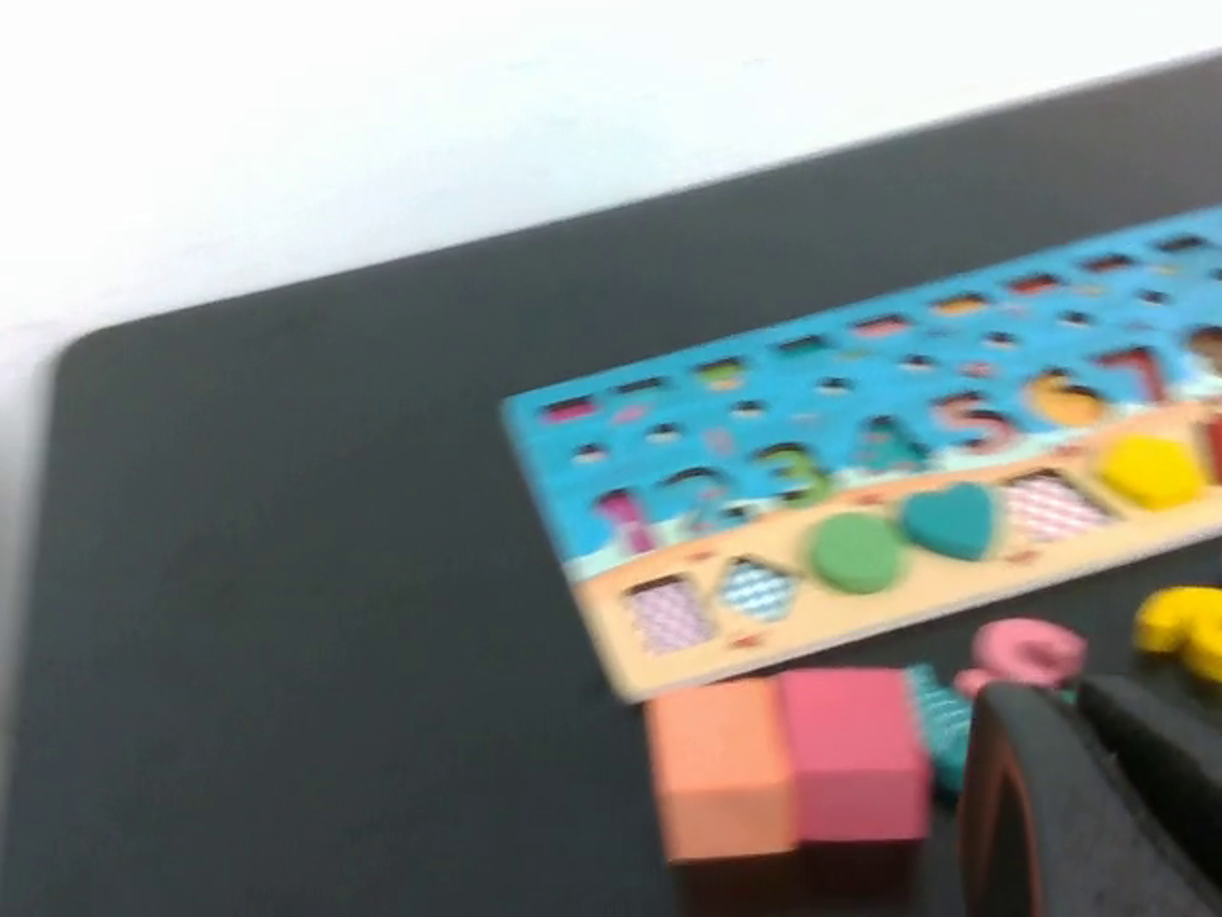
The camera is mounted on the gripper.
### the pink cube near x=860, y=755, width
I'd put it at 3.6 cm.

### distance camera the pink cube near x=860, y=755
Maybe 32.1 cm.

